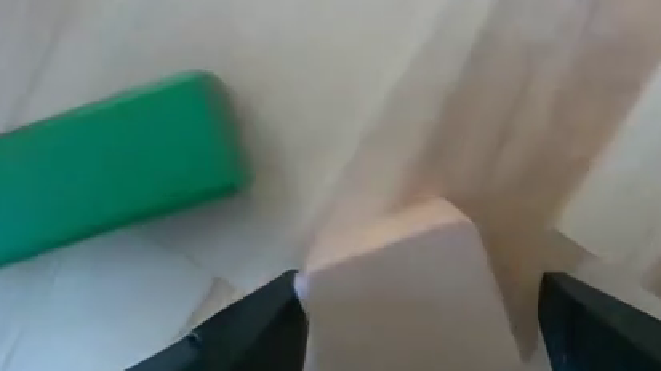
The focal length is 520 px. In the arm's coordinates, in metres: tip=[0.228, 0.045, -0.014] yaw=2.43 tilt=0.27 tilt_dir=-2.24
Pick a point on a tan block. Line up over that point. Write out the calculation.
Tan block: pixel (408, 307)
Where the gripper would land: (435, 298)
Offset right in the picture ≈ -0.006 m
Offset up in the picture ≈ 0.003 m
Picture right, in the arm's axes = (cos(yaw), sin(yaw)) = (cos(2.43), sin(2.43)) = (-0.757, 0.653)
Picture up, in the arm's axes = (-sin(yaw), cos(yaw)) = (-0.653, -0.757)
Move = offset right · picture right + offset up · picture up = -0.006 · (-0.757, 0.653) + 0.003 · (-0.653, -0.757) = (0.003, -0.006) m
New position = tip + move = (0.228, 0.045) + (0.003, -0.006) = (0.231, 0.039) m
Length of the move = √(0.003² + (-0.006)²) = 0.007 m
Lined up to begin with (within 0.02 m)? 0.007 < 0.02, so yes
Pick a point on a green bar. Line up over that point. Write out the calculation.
Green bar: pixel (48, 183)
Where the gripper would land: (435, 298)
Offset right in the picture ≈ -0.073 m
Offset up in the picture ≈ 0.025 m
Picture right, in the arm's axes = (cos(yaw), sin(yaw)) = (cos(2.43), sin(2.43)) = (-0.757, 0.653)
Picture up, in the arm's axes = (-sin(yaw), cos(yaw)) = (-0.653, -0.757)
Move = offset right · picture right + offset up · picture up = -0.073 · (-0.757, 0.653) + 0.025 · (-0.653, -0.757) = (0.039, -0.067) m
New position = tip + move = (0.228, 0.045) + (0.039, -0.067) = (0.267, -0.022) m
Length of the move = √(0.039² + (-0.067)²) = 0.078 m
Lined up to begin with (within 0.02 m)? 0.078 ≥ 0.02, so no
